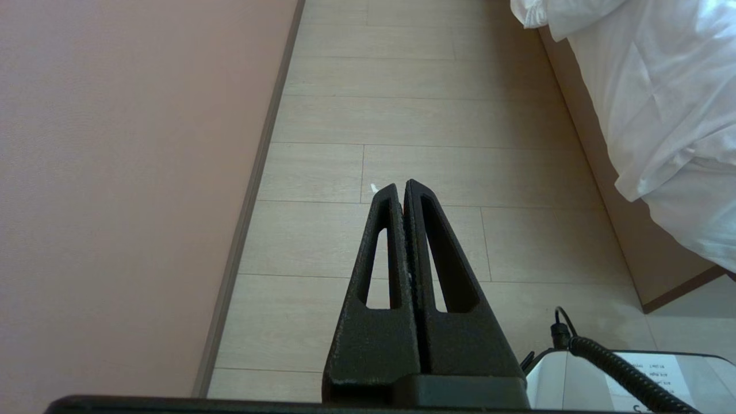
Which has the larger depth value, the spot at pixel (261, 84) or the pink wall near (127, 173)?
The spot at pixel (261, 84)

